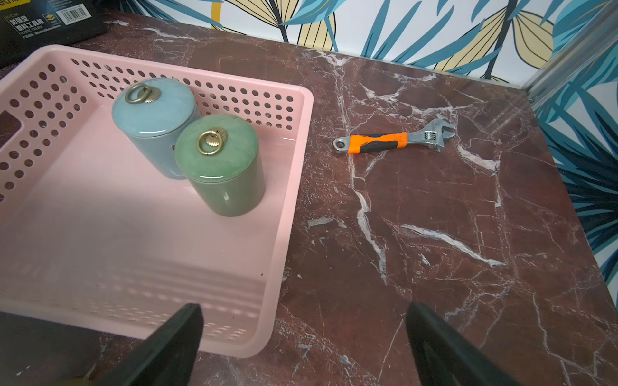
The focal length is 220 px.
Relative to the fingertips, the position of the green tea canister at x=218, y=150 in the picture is higher.
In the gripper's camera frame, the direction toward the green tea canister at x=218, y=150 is up.
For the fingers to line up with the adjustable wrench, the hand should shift 5.1 inches to the right.
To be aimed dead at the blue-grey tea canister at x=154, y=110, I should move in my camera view up.
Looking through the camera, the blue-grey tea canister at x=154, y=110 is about 8.6 inches away.
